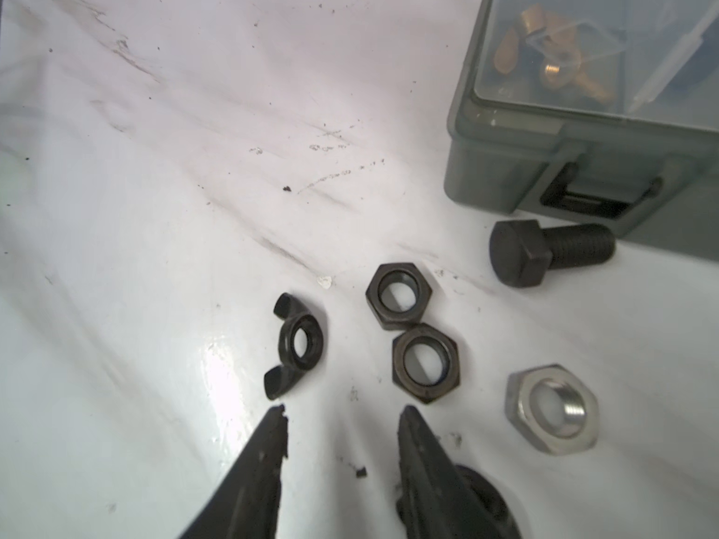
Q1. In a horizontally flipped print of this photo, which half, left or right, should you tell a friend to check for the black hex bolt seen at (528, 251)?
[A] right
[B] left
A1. B

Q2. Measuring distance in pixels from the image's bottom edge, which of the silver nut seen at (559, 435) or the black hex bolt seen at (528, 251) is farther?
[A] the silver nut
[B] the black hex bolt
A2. B

